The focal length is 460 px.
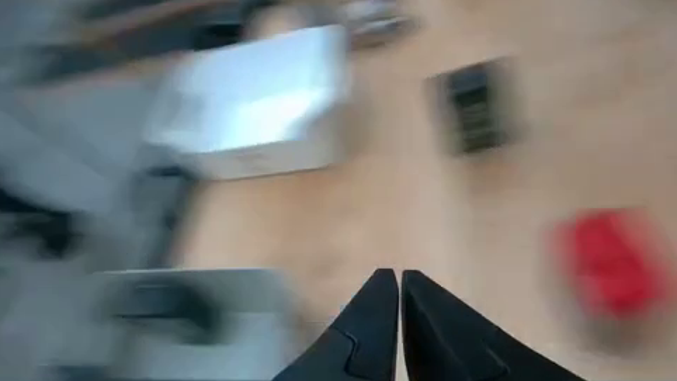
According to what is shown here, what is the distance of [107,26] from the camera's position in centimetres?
297.4

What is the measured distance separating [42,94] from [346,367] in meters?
3.303

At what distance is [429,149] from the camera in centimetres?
45.8

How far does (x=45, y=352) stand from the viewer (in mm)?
1623

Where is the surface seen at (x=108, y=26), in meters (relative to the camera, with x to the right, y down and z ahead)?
(-1.444, -1.032, 2.966)

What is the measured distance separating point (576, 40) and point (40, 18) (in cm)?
403.3

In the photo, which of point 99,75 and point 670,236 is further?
point 99,75

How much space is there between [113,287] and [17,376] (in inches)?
64.58

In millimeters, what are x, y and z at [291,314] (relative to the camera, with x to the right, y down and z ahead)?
(-35, 93, 339)

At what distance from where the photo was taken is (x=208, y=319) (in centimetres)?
39.2

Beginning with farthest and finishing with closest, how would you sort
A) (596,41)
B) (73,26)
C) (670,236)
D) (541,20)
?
(73,26) → (541,20) → (596,41) → (670,236)

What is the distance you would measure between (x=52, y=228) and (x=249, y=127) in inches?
66.82

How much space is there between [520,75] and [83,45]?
314.2 centimetres

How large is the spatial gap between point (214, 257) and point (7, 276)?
1.968 m

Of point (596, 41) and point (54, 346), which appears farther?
point (54, 346)

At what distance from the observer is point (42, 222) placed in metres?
1.870

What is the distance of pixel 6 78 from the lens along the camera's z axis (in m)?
3.105

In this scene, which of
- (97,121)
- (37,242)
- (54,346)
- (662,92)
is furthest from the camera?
(97,121)

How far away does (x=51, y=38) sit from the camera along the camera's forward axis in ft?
10.495

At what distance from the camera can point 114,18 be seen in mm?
2997

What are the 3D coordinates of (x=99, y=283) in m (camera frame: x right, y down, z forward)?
(-0.208, 0.081, 0.397)

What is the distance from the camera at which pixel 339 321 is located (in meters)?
0.076

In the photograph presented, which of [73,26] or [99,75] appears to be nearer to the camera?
[99,75]
